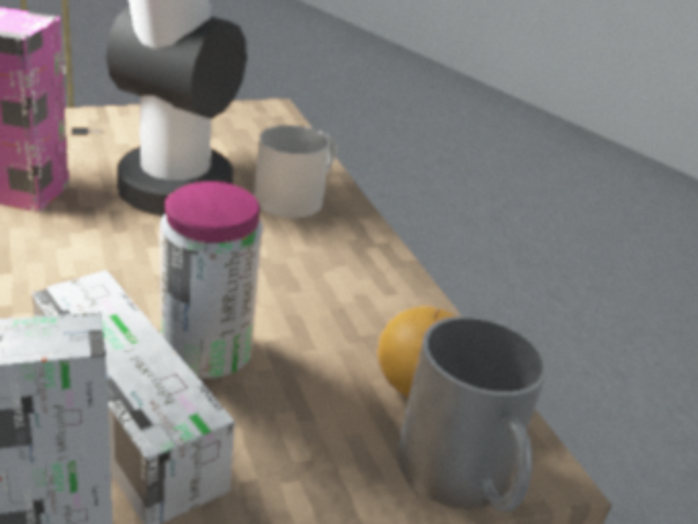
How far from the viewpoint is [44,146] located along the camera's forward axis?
2.685 ft

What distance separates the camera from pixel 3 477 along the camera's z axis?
0.427 meters

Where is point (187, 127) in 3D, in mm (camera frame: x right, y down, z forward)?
(-175, -146, 841)

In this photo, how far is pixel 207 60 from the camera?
789 millimetres

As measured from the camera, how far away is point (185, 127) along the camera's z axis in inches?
33.08

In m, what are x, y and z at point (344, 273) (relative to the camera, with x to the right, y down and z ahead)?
(-0.005, 0.011, 0.823)

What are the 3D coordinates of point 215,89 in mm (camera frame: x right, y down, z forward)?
(-140, -183, 822)

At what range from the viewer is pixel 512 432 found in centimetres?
52.9

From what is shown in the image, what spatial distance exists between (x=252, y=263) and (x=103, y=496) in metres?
0.221

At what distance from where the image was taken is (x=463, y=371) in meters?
0.624

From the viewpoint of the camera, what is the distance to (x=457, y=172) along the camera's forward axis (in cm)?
269.4

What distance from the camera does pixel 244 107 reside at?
115.9 cm

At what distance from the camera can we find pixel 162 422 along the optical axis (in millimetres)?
516
